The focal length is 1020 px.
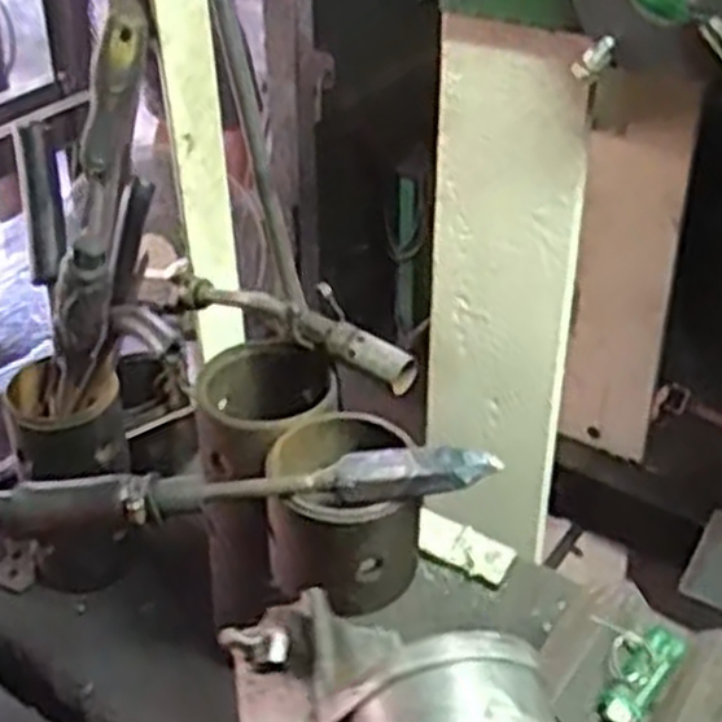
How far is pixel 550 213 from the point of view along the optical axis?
31.83 inches

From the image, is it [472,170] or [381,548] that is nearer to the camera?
[381,548]

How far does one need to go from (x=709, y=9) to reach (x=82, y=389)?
1.566 ft

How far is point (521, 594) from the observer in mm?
811

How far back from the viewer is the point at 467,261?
2.908ft

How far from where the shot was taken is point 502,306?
0.89m

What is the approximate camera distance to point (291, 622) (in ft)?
1.55

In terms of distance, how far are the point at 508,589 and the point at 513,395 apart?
188 millimetres

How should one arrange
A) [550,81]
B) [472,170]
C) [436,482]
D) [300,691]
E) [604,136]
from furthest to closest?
[604,136] > [472,170] > [550,81] > [436,482] > [300,691]

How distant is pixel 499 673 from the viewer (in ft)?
1.38

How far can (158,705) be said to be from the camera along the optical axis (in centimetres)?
76.0

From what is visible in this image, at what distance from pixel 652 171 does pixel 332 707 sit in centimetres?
78.3

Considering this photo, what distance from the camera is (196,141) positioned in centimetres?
73.3

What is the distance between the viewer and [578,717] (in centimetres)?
64.5

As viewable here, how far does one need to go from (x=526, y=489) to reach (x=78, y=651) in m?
0.43

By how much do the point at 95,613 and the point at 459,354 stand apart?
376 millimetres

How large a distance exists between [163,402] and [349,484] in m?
0.34

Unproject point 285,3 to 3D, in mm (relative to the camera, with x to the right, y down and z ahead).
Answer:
(-164, -783, 2161)

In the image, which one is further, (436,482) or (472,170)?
(472,170)

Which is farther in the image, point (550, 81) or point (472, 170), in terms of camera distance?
point (472, 170)

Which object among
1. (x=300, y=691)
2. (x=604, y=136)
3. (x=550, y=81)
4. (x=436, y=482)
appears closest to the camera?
(x=300, y=691)

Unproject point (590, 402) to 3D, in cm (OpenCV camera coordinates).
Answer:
(28.1, 4.7, 127.5)

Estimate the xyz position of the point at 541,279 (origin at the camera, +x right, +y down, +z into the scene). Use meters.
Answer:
(0.150, -0.070, 0.853)
